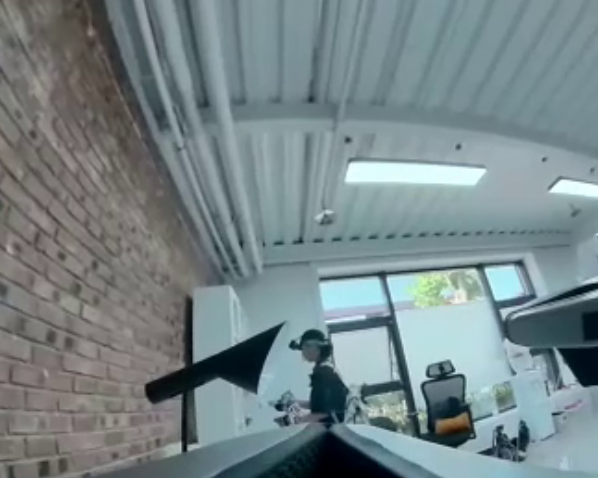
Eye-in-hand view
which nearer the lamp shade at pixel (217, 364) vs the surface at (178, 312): The lamp shade at pixel (217, 364)
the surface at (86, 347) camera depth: 76cm
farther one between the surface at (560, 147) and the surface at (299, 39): The surface at (560, 147)
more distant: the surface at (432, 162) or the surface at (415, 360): The surface at (415, 360)
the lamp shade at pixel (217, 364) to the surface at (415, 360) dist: 335cm
